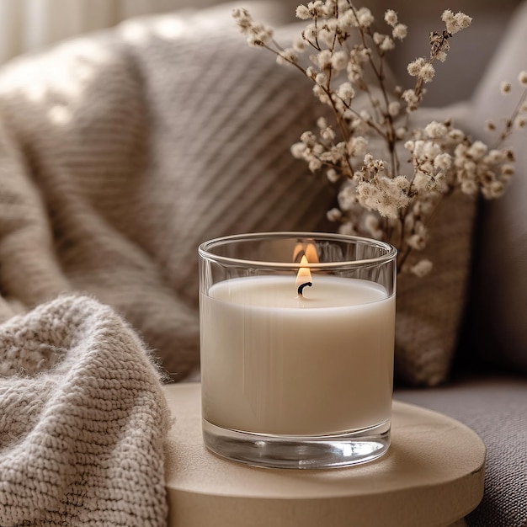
Measured from the camera, the farther of the candle flame located at 303,276 and the spot at 483,240 is the spot at 483,240.
The spot at 187,130 sits deeper in the scene than the glass candle holder located at 296,348, by 25.7 cm.
The distance separating the spot at 483,240 and the glass candle holder located at 296,348 is roughly 25.4 cm.
The candle jar rim located at 300,237 sits 53.7 cm from the camera.
The spot at 419,349 has a depth from the camera of 67.2 cm.
The camera's distance to the spot at 406,327 comes out to 67.7 cm.
